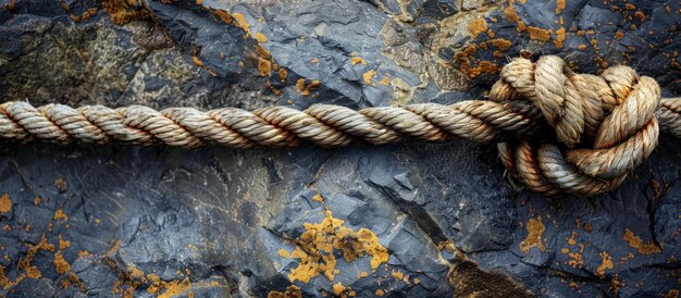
1. How far apart, point to point, are the rope knot at pixel x=579, y=125 and the point at x=283, y=207?
(1) 104.9 cm
(2) 59.1 cm
(3) 33.3 cm
(4) 18.8 cm
4
2. What's the depth to the rope knot at pixel x=579, y=125?
(1) 40.1 cm
(2) 97.8 cm
(3) 25.7 cm
(4) 62.6 cm
4
3. quick q: the point at x=406, y=172 under 30 cm from the cam?
(1) No
(2) Yes
1
4. Give me the depth of the point at x=283, y=207.
(1) 41.6 cm
(2) 25.8 cm
(3) 107.8 cm
(4) 67.0 cm
4
5. depth of the point at x=281, y=71
(1) 68.0 cm
(2) 147.3 cm
(3) 31.3 cm
1
6. How far away does the point at x=369, y=83 sit from the point where this was shot?
(1) 96.6 cm
(2) 198.0 cm
(3) 67.5 cm
(4) 138.3 cm
3
7. Please estimate how far the point at x=281, y=71 lies from the point at x=369, y=83.
(1) 8.5 cm
(2) 3.8 cm
(3) 12.8 cm
(4) 5.7 cm
4
